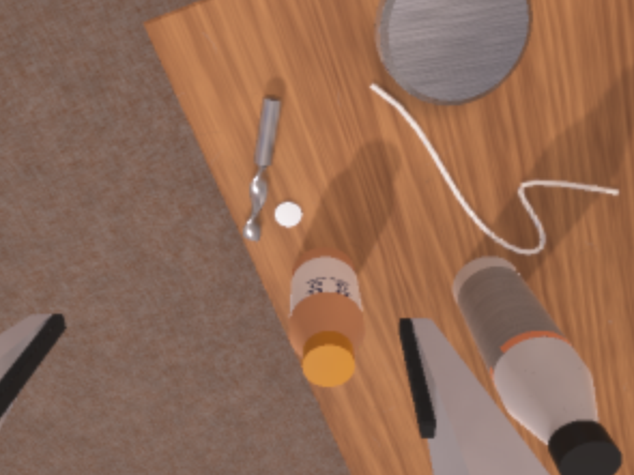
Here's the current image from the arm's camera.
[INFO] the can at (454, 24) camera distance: 27 centimetres.
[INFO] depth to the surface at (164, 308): 135 centimetres.
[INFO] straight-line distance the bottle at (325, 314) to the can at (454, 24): 18 centimetres.
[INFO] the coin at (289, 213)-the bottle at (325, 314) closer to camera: The bottle.
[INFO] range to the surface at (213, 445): 158 centimetres.
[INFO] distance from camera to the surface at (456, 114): 33 centimetres.
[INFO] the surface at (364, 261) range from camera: 38 centimetres.
